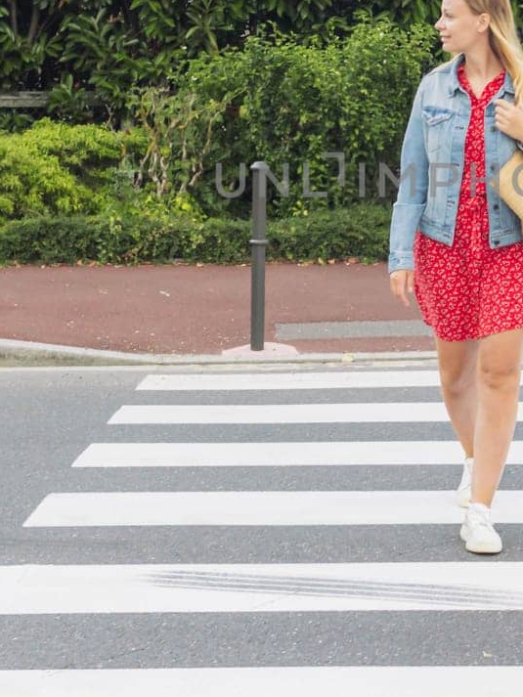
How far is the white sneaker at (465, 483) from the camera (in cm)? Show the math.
Edge pixels: (467, 458), (463, 508)
True size parallel to the image plane ≈ 18.9 cm
Size in pixels = √((467 − 463)² + (508 − 458)²) = 50 px
Focal length ≈ 1620 px
Distance from the camera = focal length × true size / size in pixels = 1620 × 18.9 / 50 = 612.4 cm
